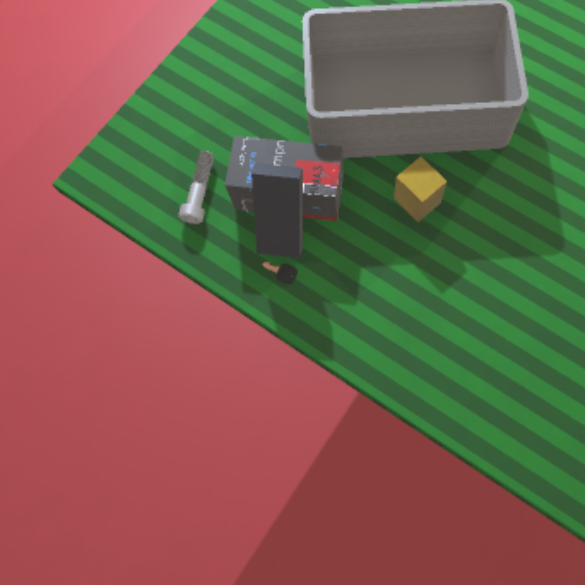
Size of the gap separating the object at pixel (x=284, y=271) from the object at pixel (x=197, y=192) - 9.7 centimeters
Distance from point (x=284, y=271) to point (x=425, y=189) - 20.4 centimeters
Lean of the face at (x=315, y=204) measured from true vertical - 0°
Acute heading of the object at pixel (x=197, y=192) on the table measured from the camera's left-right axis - 79°
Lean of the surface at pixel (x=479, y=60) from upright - 88°
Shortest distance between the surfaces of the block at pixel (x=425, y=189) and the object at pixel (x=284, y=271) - 16.0 centimeters
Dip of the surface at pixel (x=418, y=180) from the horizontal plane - 1°
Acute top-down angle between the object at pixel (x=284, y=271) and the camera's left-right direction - 26°
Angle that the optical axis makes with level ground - 73°
